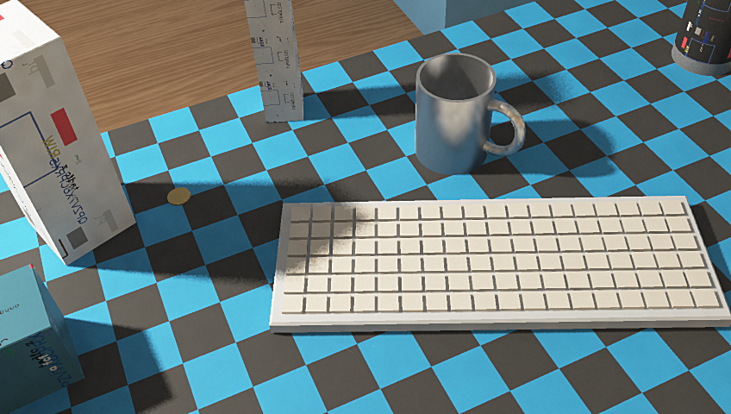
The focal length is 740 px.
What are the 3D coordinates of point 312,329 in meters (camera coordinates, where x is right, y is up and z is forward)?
(-0.042, -0.096, 0.583)

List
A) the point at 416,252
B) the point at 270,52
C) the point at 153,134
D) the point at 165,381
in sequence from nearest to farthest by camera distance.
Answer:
the point at 165,381 < the point at 416,252 < the point at 270,52 < the point at 153,134

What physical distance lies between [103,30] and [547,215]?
1943 mm

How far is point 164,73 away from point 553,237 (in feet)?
5.532

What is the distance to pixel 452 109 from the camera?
64.1 cm

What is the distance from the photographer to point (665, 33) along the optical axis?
838 mm

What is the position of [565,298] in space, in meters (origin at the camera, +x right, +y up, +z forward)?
(0.156, -0.072, 0.581)

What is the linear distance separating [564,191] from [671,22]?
12.19 inches

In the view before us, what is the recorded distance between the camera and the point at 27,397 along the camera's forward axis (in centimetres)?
54.9

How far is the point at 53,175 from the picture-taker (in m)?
0.583

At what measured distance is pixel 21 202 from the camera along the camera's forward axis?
0.631 meters

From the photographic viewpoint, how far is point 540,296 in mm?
583

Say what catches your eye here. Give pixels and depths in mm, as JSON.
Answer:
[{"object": "mug", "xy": [459, 122], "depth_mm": 652}, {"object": "coin", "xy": [178, 196], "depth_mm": 692}, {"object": "keyboard", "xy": [494, 266], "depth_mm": 605}]

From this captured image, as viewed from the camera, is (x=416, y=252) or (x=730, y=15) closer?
(x=416, y=252)

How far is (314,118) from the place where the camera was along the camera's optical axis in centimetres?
76.2

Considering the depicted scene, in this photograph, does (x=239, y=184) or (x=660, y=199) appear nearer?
(x=660, y=199)

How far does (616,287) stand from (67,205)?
0.450 meters

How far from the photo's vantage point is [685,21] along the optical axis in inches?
30.28
